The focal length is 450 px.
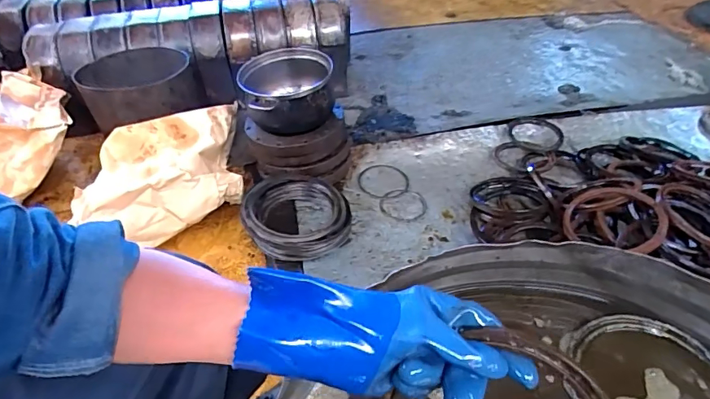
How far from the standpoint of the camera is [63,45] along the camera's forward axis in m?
1.308

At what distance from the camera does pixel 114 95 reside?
3.486 feet

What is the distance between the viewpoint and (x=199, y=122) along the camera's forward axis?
3.553 feet

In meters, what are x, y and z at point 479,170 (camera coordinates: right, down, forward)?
(0.326, -0.076, 1.187)

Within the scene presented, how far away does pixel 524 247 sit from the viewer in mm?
524

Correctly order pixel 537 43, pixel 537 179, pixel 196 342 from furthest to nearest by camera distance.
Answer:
1. pixel 537 43
2. pixel 537 179
3. pixel 196 342

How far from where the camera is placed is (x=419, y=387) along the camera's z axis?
1.120 ft

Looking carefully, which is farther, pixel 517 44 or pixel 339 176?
pixel 517 44

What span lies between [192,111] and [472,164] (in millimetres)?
720

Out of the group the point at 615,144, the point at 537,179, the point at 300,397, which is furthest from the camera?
the point at 615,144

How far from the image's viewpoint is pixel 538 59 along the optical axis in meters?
1.781

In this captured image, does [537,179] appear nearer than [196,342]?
No

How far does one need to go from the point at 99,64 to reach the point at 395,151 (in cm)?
81.4

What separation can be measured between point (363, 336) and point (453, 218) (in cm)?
76.5

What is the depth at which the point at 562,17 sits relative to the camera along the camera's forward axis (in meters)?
2.126

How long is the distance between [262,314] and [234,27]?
119.2 cm

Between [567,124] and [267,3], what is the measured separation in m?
0.966

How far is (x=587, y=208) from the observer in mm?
956

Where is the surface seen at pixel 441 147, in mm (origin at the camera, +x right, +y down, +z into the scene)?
(231, -138, 1205)

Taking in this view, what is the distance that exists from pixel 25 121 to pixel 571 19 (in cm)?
216.1

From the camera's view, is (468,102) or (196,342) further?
(468,102)

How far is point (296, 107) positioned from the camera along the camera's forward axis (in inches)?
38.24

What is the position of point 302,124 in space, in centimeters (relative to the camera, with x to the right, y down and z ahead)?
(-11.9, -17.1, 102.6)
